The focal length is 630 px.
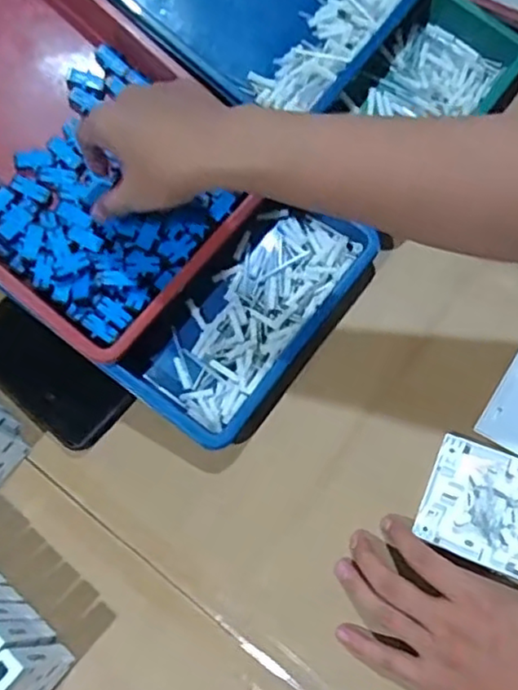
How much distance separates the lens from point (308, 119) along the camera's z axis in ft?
1.280

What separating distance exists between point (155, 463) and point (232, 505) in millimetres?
77

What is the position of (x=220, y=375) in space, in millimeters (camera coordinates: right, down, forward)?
(-33, 27, 544)

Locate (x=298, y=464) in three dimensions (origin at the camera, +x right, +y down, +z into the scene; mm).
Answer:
(32, 99, 517)

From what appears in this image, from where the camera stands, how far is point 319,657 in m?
0.466

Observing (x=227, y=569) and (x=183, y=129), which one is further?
(x=227, y=569)

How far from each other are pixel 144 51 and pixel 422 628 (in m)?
0.513

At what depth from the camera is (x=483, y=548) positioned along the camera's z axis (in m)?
0.464

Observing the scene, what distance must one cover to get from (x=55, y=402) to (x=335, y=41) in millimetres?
421

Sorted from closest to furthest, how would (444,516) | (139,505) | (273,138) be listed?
1. (273,138)
2. (444,516)
3. (139,505)

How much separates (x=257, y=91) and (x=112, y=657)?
49.6cm

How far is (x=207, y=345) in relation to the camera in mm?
551

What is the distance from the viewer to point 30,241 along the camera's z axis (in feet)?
1.720

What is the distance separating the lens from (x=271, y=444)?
0.524 metres

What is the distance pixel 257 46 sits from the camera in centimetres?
61.6

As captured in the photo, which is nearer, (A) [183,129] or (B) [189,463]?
(A) [183,129]

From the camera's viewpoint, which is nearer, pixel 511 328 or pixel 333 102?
pixel 511 328

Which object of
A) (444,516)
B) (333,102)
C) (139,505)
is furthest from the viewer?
(333,102)

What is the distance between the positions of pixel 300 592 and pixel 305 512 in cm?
6.1

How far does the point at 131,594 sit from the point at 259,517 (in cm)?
11.8

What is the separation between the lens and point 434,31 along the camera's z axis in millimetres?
631

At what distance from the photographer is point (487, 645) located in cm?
41.5

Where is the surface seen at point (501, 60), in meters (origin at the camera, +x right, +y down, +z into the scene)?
(0.237, -0.277, 0.620)
